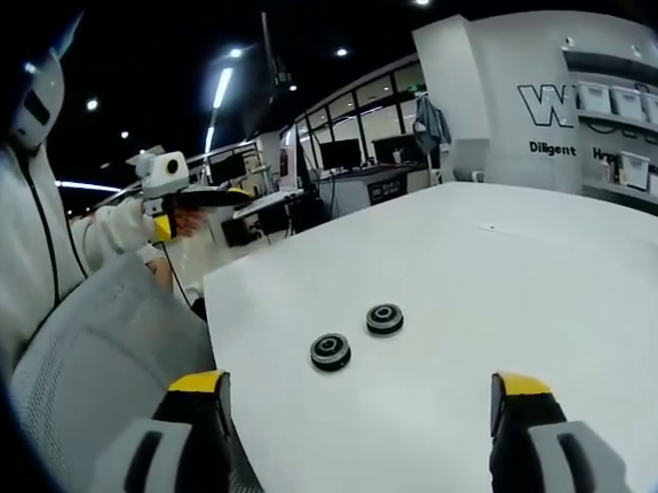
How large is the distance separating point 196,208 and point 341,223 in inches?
18.78

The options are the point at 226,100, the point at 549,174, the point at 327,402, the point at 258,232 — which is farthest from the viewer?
the point at 258,232

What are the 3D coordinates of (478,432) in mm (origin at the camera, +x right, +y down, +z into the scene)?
(111, 142, 116)

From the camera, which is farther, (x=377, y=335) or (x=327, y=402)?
(x=377, y=335)

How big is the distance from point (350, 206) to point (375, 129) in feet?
7.466

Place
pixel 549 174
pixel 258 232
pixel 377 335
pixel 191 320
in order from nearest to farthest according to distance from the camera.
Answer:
pixel 377 335
pixel 191 320
pixel 549 174
pixel 258 232

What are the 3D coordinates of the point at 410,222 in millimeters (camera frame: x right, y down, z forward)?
(212, -65, 611)

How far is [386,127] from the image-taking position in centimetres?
373.3

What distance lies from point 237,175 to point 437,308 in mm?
3976

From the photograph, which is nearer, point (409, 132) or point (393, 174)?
point (393, 174)

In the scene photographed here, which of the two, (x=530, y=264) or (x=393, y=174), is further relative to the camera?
(x=393, y=174)

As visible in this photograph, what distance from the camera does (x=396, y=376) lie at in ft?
0.656

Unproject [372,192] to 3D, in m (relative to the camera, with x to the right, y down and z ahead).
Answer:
(0.418, -0.530, 2.308)

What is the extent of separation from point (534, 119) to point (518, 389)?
2.740 m

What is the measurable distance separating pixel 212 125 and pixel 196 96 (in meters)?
0.986

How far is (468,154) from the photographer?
2.064 m

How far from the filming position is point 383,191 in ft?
7.719

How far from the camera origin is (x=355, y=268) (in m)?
0.440

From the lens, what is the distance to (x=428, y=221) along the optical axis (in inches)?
23.26

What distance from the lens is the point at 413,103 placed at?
3122mm

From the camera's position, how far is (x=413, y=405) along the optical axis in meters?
0.164

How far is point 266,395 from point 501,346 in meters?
0.251

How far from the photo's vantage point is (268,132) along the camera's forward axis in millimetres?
5339
